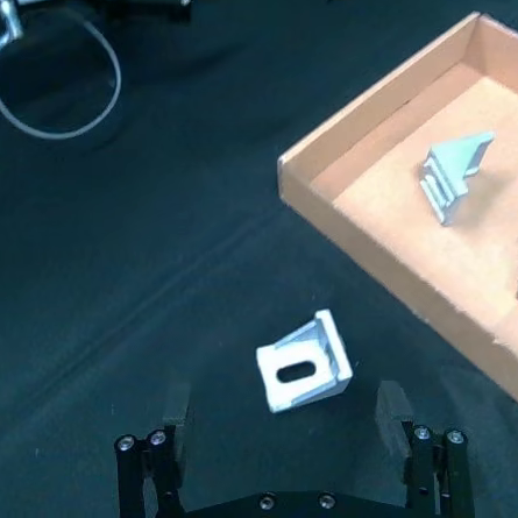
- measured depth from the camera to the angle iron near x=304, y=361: 0.251 m
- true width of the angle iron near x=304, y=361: 0.036 m
